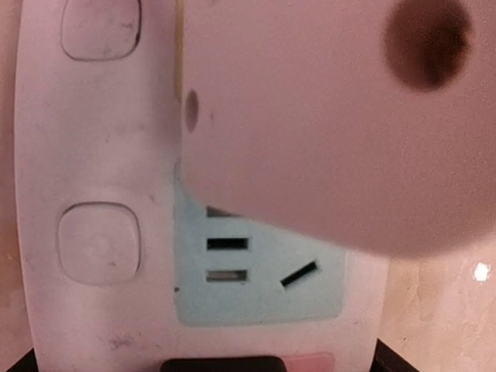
Query: Can the camera see the strip right now?
Result: Yes
